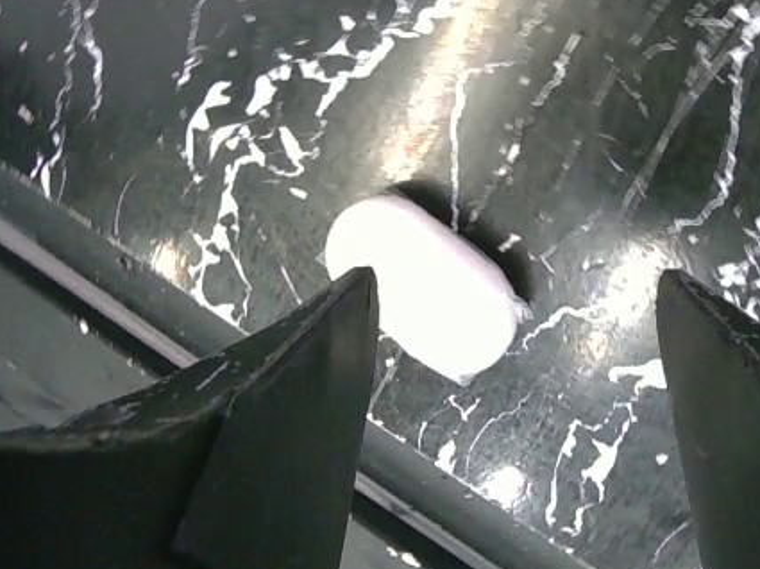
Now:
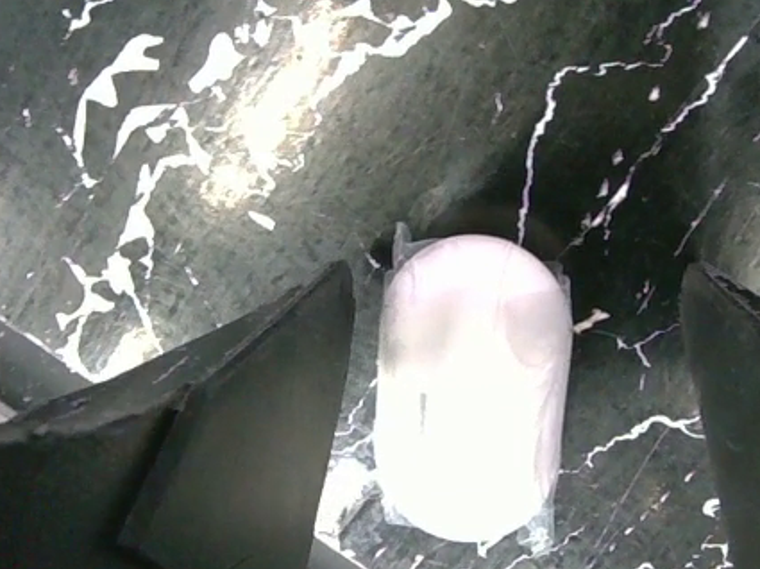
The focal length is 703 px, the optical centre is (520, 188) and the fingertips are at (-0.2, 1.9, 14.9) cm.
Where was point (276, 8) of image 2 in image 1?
[290, 55]
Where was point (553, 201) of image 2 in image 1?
[472, 160]
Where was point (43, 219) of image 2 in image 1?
[175, 206]
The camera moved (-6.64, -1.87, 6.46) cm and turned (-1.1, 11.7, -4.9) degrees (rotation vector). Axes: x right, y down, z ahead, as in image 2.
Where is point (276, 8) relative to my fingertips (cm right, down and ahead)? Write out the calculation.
In image 1: (290, 55)
Lens distortion: small
Without the rotation = (290, 55) rotated by (1.1, -11.7, 4.9) degrees = (131, 0)
Parallax in x = 131 − 276 = -145 px
Pixels from centre = 131 − 520 = -389 px
Depth = (focal length × move right − pixels from centre × move ahead) / parallax = (703 × (-6.64) − (-389) × 6.46) / (-145) = (-4667.92 − (-2512.94)) / (-145) = -2154.98 / (-145) = 14.9 cm
Right of the camera = (x − centre x) × depth / focal length = (276 − 520) × 14.9 / 703 = -5.2 cm
Down from the camera = (y − centre y) × depth / focal length = (8 − 188) × 14.9 / 703 = -3.8 cm
From the fingertips = (right, down, depth) − fingertips = (-5.2, -3.8, 14.9) − (-0.2, 1.9, 14.9) = (-5.0, -5.7, 0.0) cm
Between the fingers? no
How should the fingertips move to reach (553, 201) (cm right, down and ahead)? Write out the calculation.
In image 1: (472, 160)
Lens distortion: small
Without the rotation = (472, 160) rotated by (1.1, -11.7, 4.9) degrees = (327, 135)
Parallax in x = 327 − 553 = -226 px
Pixels from centre = 327 − 520 = -193 px
Depth = (focal length × move right − pixels from centre × move ahead) / parallax = (703 × (-6.64) − (-193) × 6.46) / (-226) = (-4667.92 − (-1246.78)) / (-226) = -3421.14 / (-226) = 15.1 cm
Right of the camera = (x − centre x) × depth / focal length = (553 − 520) × 15.1 / 703 = 0.7 cm
Down from the camera = (y − centre y) × depth / focal length = (201 − 188) × 15.1 / 703 = 0.3 cm
From the fingertips = (right, down, depth) − fingertips = (0.7, 0.3, 15.1) − (-0.2, 1.9, 14.9) = (0.9, -1.6, 0.2) cm
Between the fingers? maybe
